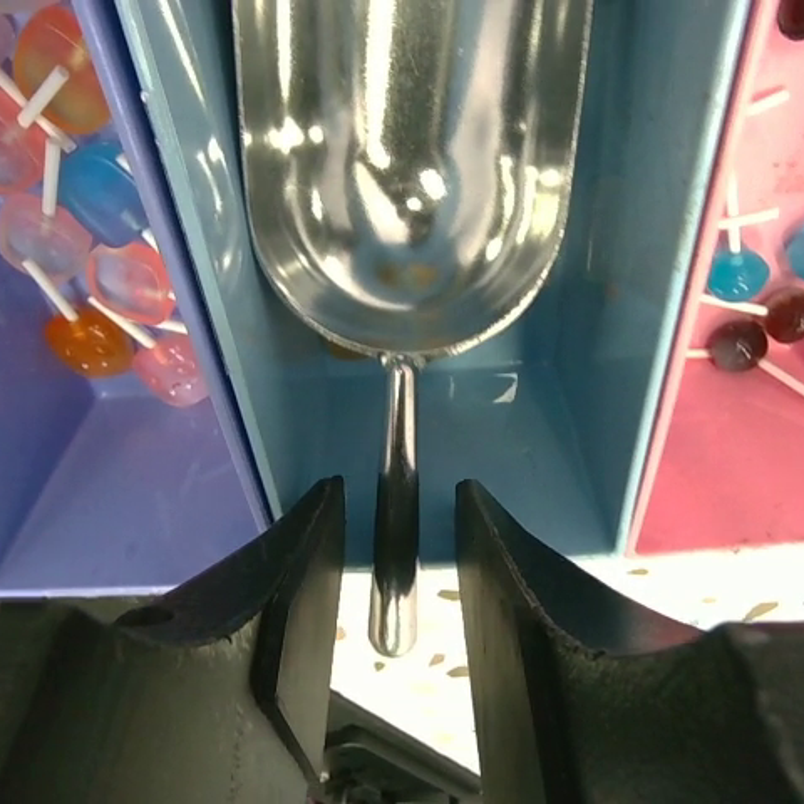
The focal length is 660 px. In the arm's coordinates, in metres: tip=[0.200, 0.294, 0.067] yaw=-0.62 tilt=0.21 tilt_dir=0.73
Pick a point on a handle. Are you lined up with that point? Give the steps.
Handle: at (392, 615)
Going straight down, the gripper lands at: (397, 491)
Error right in the picture ≈ -0.001 m
Error up in the picture ≈ -0.012 m
Picture right, in the arm's axes = (cos(yaw), sin(yaw)) = (cos(-0.62), sin(-0.62)) = (0.814, -0.581)
Picture up, in the arm's axes = (-sin(yaw), cos(yaw)) = (0.581, 0.814)
Move = error right × picture right + error up × picture up = -0.001 × (0.814, -0.581) + (-0.012) × (0.581, 0.814) = (-0.008, -0.009) m
Goal = tip + move = (0.200, 0.294) + (-0.008, -0.009) = (0.192, 0.285) m
Length of the move = √((-0.008)² + (-0.009)²) = 0.012 m
Lined up (within 0.02 m)? 0.012 < 0.02, so yes
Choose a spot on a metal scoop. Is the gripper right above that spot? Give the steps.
Metal scoop: at (411, 126)
Going straight down, the gripper lands at: (397, 491)
Error right in the picture ≈ 0.003 m
Error up in the picture ≈ 0.078 m
Picture right, in the arm's axes = (cos(yaw), sin(yaw)) = (cos(-0.62), sin(-0.62)) = (0.814, -0.581)
Picture up, in the arm's axes = (-sin(yaw), cos(yaw)) = (0.581, 0.814)
Move = error right × picture right + error up × picture up = 0.003 × (0.814, -0.581) + 0.078 × (0.581, 0.814) = (0.048, 0.062) m
Goal = tip + move = (0.200, 0.294) + (0.048, 0.062) = (0.248, 0.356) m
Length of the move = √(0.048² + 0.062²) = 0.078 m
Lined up (within 0.02 m)? 0.078 ≥ 0.02, so no
